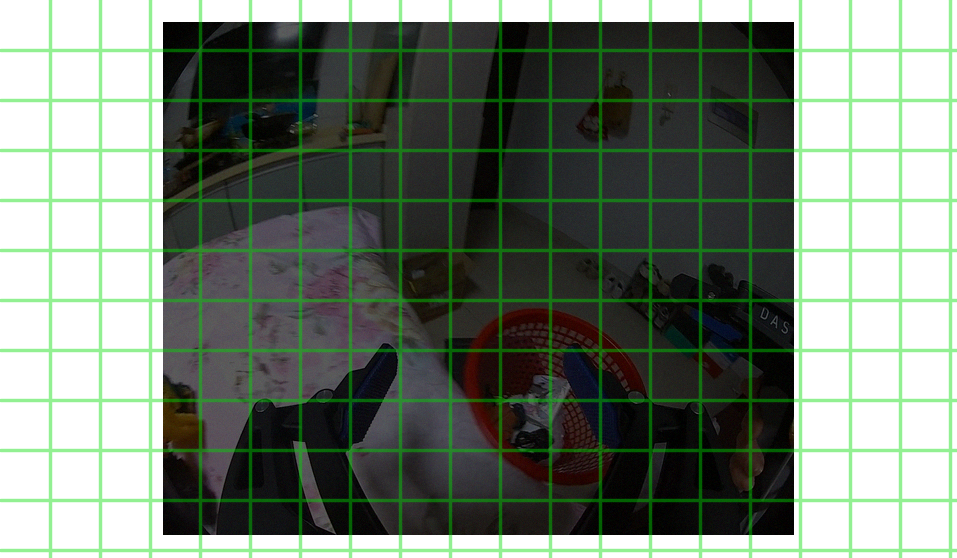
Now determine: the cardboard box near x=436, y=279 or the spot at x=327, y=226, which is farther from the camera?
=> cardboard box near x=436, y=279
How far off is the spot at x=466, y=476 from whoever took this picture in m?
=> 0.120
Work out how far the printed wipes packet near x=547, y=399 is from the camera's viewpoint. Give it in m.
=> 0.281
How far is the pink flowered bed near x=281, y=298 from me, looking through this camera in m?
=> 0.202
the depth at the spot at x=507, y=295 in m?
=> 1.341
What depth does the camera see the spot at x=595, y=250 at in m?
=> 1.772
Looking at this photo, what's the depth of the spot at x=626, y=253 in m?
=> 1.563
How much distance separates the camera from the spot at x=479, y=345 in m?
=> 0.218
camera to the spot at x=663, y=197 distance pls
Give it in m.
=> 1.201
